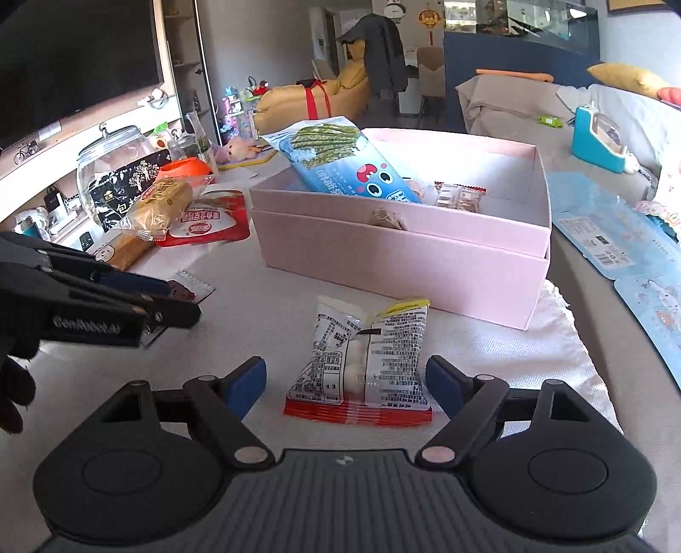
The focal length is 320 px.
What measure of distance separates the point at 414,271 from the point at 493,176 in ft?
0.626

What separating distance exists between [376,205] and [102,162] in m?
0.874

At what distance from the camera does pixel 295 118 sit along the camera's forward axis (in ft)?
5.209

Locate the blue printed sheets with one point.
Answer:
[617, 243]

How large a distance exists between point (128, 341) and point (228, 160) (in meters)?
0.981

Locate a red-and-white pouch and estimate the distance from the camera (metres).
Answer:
(209, 221), 0.293 metres

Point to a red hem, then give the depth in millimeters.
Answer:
(359, 413), 140 millimeters

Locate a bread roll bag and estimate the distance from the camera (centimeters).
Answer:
[160, 209], 26.1 centimeters

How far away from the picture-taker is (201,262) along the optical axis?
0.268m

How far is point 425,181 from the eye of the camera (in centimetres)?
32.5

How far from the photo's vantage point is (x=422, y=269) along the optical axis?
175mm

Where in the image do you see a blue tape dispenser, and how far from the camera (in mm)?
[596,138], 579 mm

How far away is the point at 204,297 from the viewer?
22.6 centimetres

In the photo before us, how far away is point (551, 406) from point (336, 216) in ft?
0.501

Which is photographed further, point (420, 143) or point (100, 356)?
point (420, 143)

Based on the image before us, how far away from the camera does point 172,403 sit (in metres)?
0.074

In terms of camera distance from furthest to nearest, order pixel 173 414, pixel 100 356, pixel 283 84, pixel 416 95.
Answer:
pixel 283 84, pixel 416 95, pixel 100 356, pixel 173 414

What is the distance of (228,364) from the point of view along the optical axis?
173 mm

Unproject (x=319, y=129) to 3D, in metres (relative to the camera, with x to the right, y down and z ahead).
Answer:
(-0.021, -0.133, 0.246)

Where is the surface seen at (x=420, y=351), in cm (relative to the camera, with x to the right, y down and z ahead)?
(4.1, 3.5, 16.6)

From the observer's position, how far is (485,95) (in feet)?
4.016

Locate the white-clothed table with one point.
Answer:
[264, 311]

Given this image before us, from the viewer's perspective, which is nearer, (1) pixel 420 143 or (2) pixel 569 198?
(1) pixel 420 143
